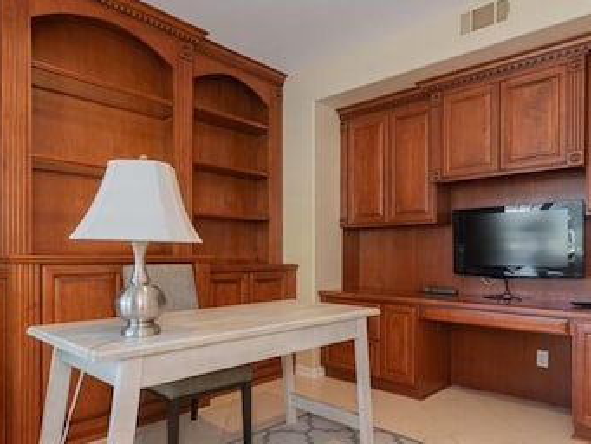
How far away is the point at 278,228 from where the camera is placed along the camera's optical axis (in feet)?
13.1

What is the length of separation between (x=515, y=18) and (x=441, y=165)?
1030 millimetres

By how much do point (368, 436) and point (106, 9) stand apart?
2.95 meters

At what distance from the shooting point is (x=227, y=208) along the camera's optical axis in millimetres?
3907

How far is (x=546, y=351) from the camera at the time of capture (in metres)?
3.11

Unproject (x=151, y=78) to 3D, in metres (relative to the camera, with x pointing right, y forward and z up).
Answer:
(-1.06, 3.34, 1.03)

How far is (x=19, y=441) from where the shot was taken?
2.16 meters

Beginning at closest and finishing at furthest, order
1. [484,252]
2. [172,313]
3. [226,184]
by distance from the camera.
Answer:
1. [172,313]
2. [484,252]
3. [226,184]

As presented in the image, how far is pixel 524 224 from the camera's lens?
10.1 ft

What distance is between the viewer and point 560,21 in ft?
8.63

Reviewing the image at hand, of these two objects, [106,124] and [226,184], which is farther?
[226,184]

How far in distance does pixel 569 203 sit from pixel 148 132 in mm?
2909

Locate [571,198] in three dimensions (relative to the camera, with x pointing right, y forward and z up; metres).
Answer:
(1.86, 3.06, 0.14)

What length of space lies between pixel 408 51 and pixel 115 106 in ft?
6.88

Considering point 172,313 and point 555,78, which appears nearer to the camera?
point 172,313

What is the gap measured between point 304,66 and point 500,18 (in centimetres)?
161

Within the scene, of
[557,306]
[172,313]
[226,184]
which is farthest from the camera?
[226,184]

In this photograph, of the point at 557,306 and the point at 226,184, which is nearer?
the point at 557,306

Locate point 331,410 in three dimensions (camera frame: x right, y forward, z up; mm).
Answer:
(213, 2522, -1114)

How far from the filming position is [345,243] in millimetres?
4109

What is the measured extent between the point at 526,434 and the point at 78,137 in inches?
132

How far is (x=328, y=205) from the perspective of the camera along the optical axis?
3943mm

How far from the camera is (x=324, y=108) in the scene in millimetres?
3971
